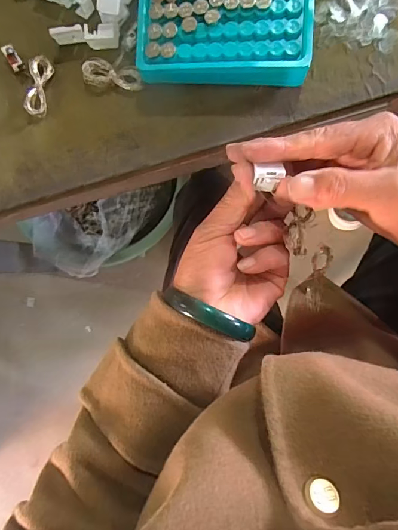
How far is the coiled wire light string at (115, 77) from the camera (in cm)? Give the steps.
Edges: (82, 72), (139, 75)
Real span ≈ 4.8 cm
Span in pixels = √((139 - 82)² + (75 - 72)²) = 57 px
Focal length ≈ 380 px
Depth = focal length · real span / span in pixels = 380 · 4.8 / 57 = 32.0 cm
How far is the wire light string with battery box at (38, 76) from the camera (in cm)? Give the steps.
Edges: (11, 44), (41, 117)
Real span ≈ 6.7 cm
Span in pixels = √((41 - 11)² + (117 - 44)²) = 79 px
Depth = focal length · real span / span in pixels = 380 · 6.7 / 79 = 32.2 cm
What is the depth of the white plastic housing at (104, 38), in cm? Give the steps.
Edges: (83, 36), (119, 36)
Real span ≈ 2.9 cm
Span in pixels = 119 - 83 = 36 px
Depth = focal length · real span / span in pixels = 380 · 2.9 / 36 = 30.6 cm
